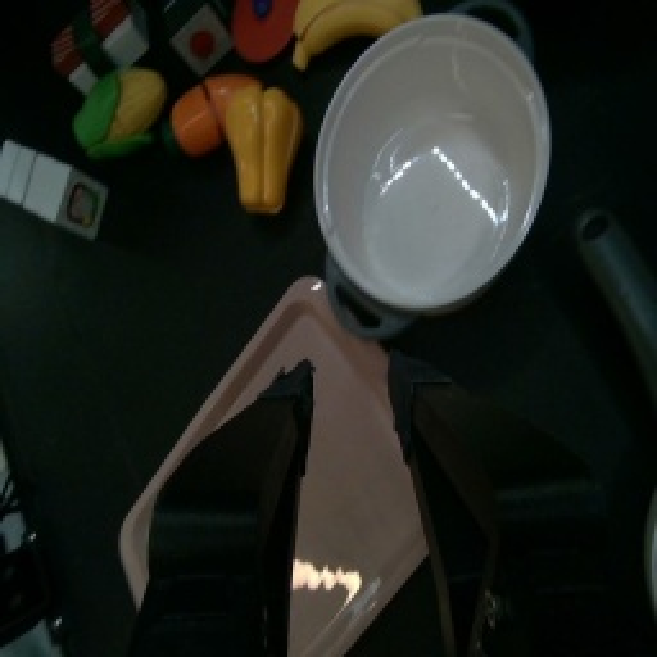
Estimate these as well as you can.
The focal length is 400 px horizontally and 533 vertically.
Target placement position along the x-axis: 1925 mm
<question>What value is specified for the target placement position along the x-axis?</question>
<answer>The specified target placement position along the x-axis is 1925 mm.</answer>
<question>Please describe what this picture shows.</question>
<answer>The dimly lit picture shows a dark surface bearing toy food, a container with a white interior, and a pale pink tray, with the dark jaws of a gripper in the foreground.</answer>
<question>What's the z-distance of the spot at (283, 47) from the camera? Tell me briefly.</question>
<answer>The depth is 12.9 inches.</answer>
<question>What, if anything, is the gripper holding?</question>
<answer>Nothing</answer>
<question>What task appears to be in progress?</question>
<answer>Possibly manipulating toy kitchen items</answer>
